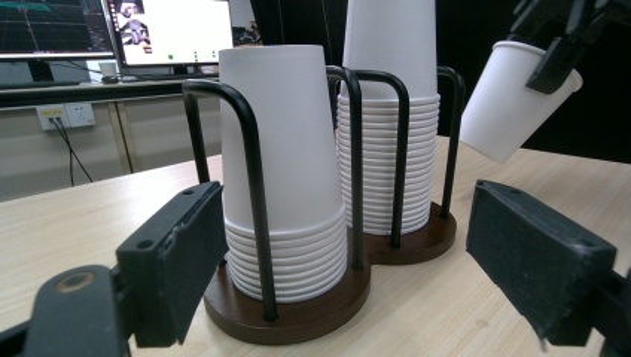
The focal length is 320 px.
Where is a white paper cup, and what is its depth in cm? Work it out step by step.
Position in the image: (506, 110)
Edges: (478, 82), (544, 120)
Apparent size = sqrt((544 - 478)**2 + (120 - 82)**2) = 76 px
Real size ~ 6.3 cm
Distance = focal length * real size / apparent size = 320 * 6.3 / 76 = 26.5 cm
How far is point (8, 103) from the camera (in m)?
1.09
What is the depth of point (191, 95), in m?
0.17
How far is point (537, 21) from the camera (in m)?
0.30
